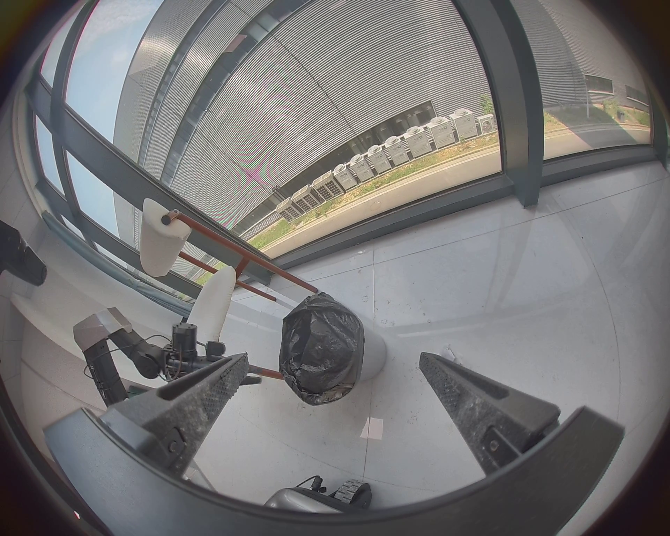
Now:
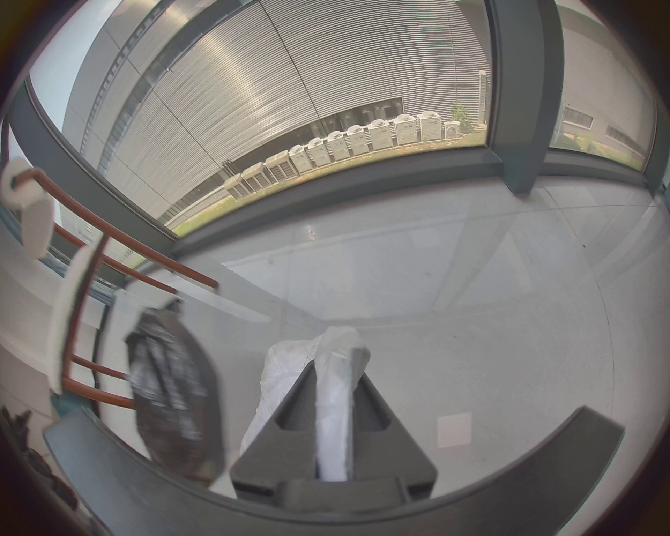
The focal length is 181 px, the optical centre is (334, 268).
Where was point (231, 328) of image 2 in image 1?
hidden
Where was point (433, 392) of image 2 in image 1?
[471, 340]
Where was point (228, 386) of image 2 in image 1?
hidden
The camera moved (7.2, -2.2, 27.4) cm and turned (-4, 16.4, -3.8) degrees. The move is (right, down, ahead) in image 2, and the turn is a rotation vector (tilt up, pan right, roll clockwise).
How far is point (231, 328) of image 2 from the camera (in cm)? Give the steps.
Same point in image 1: hidden, so can't triangulate
Estimated depth ≈ 46.5 cm
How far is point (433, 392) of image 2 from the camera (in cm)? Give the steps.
Same point in image 1: (471, 340)
Lens distortion: too large to triangulate
Estimated depth ≈ 25.0 cm
